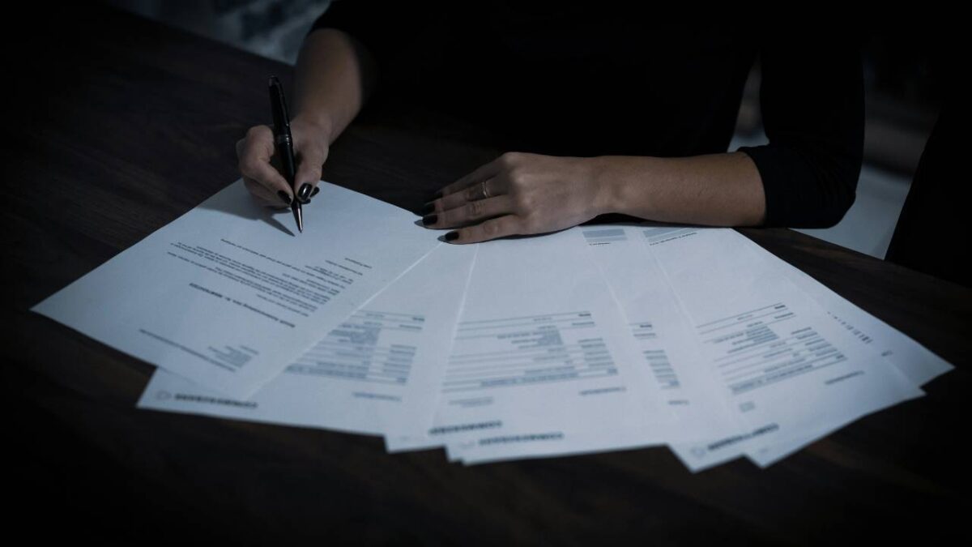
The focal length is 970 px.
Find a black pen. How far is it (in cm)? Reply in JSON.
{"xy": [283, 144], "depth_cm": 83.1}
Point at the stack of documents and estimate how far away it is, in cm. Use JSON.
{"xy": [490, 331], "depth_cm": 71.2}
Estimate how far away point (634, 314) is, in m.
0.736
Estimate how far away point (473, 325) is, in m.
0.716
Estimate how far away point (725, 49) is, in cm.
95.4
